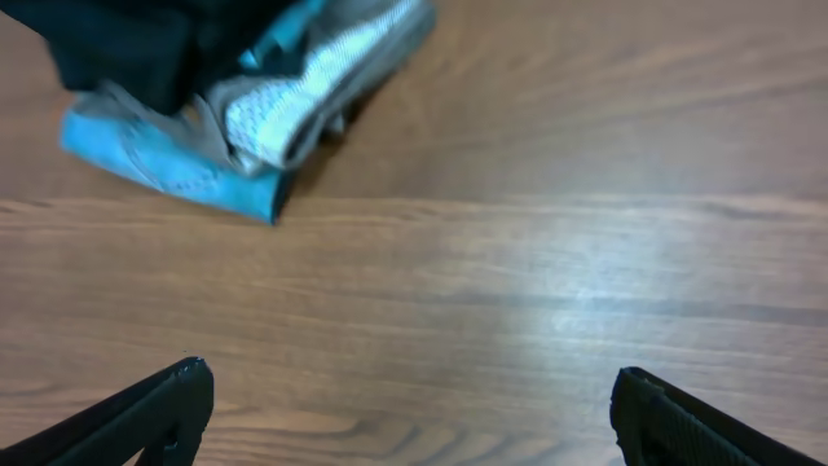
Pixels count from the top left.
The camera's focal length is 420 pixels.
Question: Which way and how far, horizontally and vertically, to line the fingers up with the grey garment at x=325, y=78?
Answer: 0.060 m left and 0.042 m up.

Question: To grab the light blue garment at x=170, y=161, do I steer left or right?
Answer: Left, judging by the image.

Question: What's the z-distance of the grey garment at x=325, y=78 from the camera?
Answer: Depth: 0.281 m.

Question: The light blue garment at x=170, y=161: still ahead of the fingertips after they advance 0.5 m in the direction they face?
Answer: No

